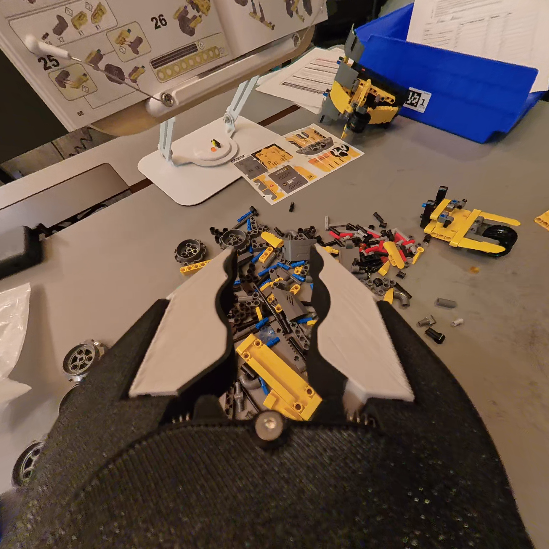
Would the spot at (519, 199) be farther from the viewpoint than the spot at (404, 263)? Write 1 for yes and 0 for no.
1
What's the depth of the spot at (15, 447) in this frame? Measure in centimeters. Digits only.
20.5
Answer this for the image: the spot at (544, 96) closer to the camera than the spot at (492, 413)? Write 1 for yes and 0 for no.
0
At what distance from the camera does the spot at (220, 10) appear? Measure in centimeters. Digits only.
24.0
Quick one: depth of the spot at (513, 269)? Measure in centimeters. Digits only.
27.4
